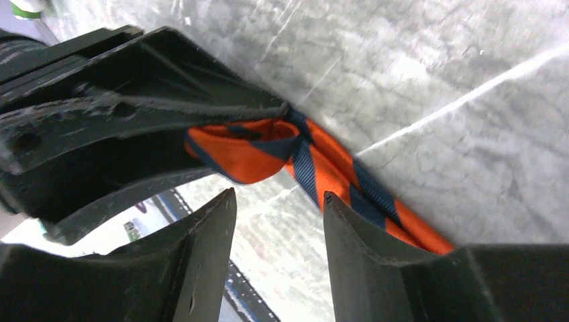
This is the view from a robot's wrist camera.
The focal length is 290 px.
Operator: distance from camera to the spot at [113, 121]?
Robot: 12.1 centimetres
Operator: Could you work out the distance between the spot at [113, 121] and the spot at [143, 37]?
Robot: 5.2 centimetres
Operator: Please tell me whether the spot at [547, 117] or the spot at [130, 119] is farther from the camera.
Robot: The spot at [130, 119]
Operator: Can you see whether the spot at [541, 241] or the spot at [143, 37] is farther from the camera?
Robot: The spot at [143, 37]
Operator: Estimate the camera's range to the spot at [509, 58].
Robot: 8.9 centimetres
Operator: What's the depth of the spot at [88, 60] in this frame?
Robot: 12.4 centimetres
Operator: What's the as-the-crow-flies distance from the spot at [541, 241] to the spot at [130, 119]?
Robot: 16.8 centimetres
